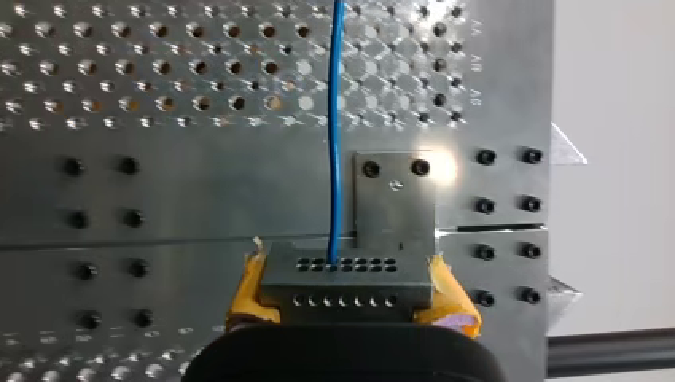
**At what distance from the camera does the surface at <408, 222> appear?
a: 147 cm b: 50 cm c: 86 cm d: 29 cm**
d: 29 cm

**Estimate depth: the tabletop at <159, 198>.
a: 68 cm b: 28 cm c: 105 cm d: 44 cm**
b: 28 cm

**Give the depth of the surface at <234, 277> relative to the camera.
a: 45 cm b: 19 cm c: 29 cm**
c: 29 cm

**How long would a straight line from the surface at <234, 277> to the tabletop at <159, 198> be?
a: 33 cm b: 19 cm c: 6 cm d: 11 cm**
c: 6 cm

**Which one is less deep in the scene, the surface at <112, 23> or the surface at <567, 295>?
a: the surface at <112, 23> b: the surface at <567, 295>**
a: the surface at <112, 23>

